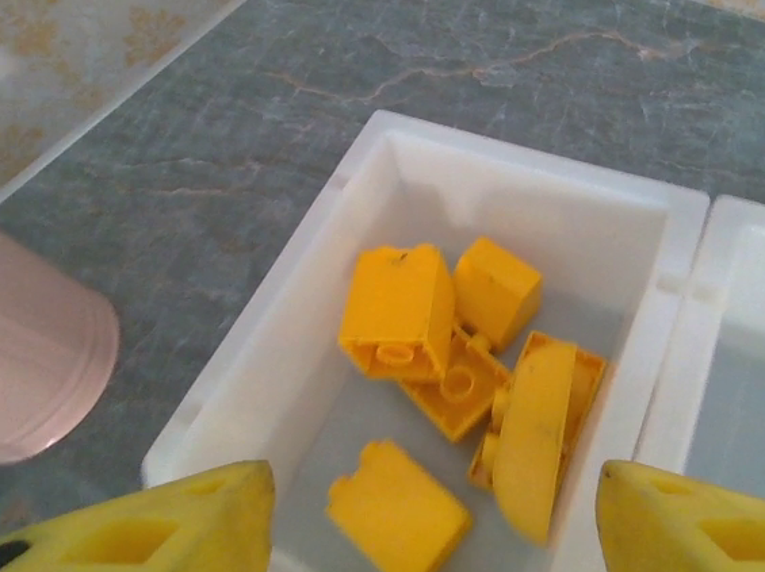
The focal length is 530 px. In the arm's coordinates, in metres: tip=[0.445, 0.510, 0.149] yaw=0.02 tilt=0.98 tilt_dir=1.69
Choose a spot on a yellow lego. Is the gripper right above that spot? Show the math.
Yellow lego: at (391, 509)
Spot straight below the gripper: (483, 539)
Gap right in the image: about -0.028 m
Gap up in the image: about 0.008 m
Image right, in the arm's axes = (cos(yaw), sin(yaw)) = (cos(0.02), sin(0.02)) = (1.000, 0.020)
Image up, in the arm's axes = (-sin(yaw), cos(yaw)) = (-0.020, 1.000)
Move = gap right * image right + gap up * image up = -0.028 * (1.000, 0.020) + 0.008 * (-0.020, 1.000) = (-0.028, 0.007) m
New position = tip + move = (0.445, 0.510) + (-0.028, 0.007) = (0.417, 0.517) m
Distance to move = sqrt((-0.028)^2 + 0.007^2) = 0.029 m
Lined up (within 0.02 m)? 0.029 >= 0.02, so no
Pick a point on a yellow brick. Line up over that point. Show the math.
Yellow brick: at (497, 284)
Spot straight below the gripper: (483, 539)
Gap right in the image: about 0.013 m
Gap up in the image: about 0.089 m
Image right, in the arm's axes = (cos(yaw), sin(yaw)) = (cos(0.02), sin(0.02)) = (1.000, 0.020)
Image up, in the arm's axes = (-sin(yaw), cos(yaw)) = (-0.020, 1.000)
Move = gap right * image right + gap up * image up = 0.013 * (1.000, 0.020) + 0.089 * (-0.020, 1.000) = (0.011, 0.089) m
New position = tip + move = (0.445, 0.510) + (0.011, 0.089) = (0.456, 0.599) m
Distance to move = sqrt(0.011^2 + 0.089^2) = 0.090 m
Already lined up (within 0.02 m)? 0.090 >= 0.02, so no
